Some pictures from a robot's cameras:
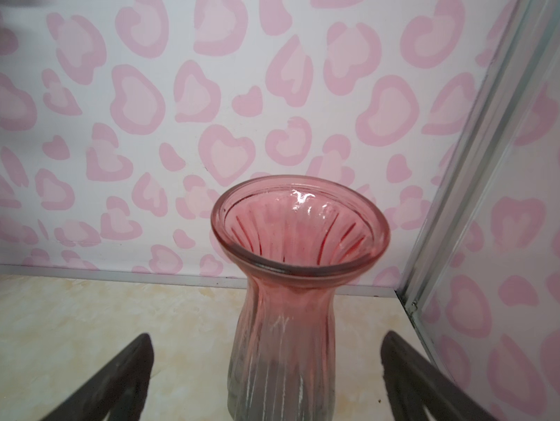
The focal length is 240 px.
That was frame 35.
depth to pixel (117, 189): 325 millimetres.
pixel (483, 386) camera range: 294 millimetres.
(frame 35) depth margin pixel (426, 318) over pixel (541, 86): 145 millimetres.
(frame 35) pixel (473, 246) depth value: 316 millimetres.
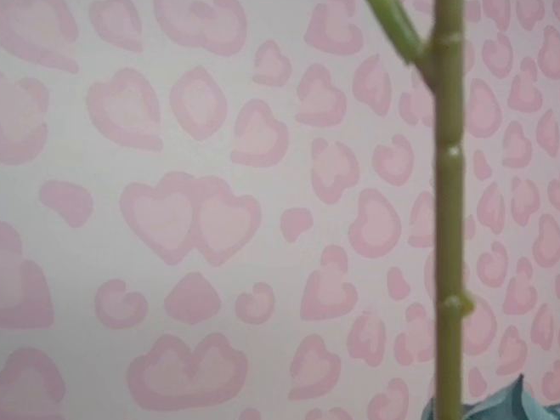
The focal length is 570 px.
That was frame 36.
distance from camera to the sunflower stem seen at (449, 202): 76 millimetres.
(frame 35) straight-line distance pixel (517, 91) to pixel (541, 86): 17 millimetres.
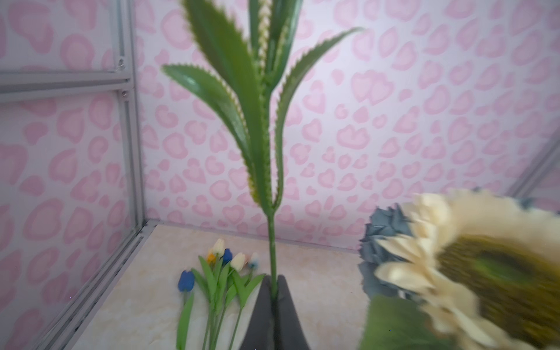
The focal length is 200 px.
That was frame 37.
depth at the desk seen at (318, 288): 550 millimetres.
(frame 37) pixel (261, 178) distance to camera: 80 millimetres.
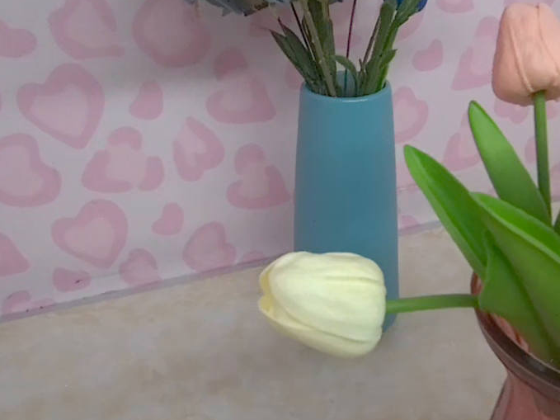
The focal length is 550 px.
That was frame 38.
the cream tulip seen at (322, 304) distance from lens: 219 millimetres.
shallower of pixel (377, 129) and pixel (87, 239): Pixel (377, 129).
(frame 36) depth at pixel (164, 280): 543 millimetres.
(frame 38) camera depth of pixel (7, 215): 566 millimetres.
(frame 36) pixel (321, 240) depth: 611 millimetres.
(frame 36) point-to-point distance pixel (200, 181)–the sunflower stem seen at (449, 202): 497 millimetres.
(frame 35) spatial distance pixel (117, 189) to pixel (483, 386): 527 millimetres.
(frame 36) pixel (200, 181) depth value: 565 millimetres.
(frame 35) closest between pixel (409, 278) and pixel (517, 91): Pixel (517, 91).
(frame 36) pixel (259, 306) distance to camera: 577 millimetres.
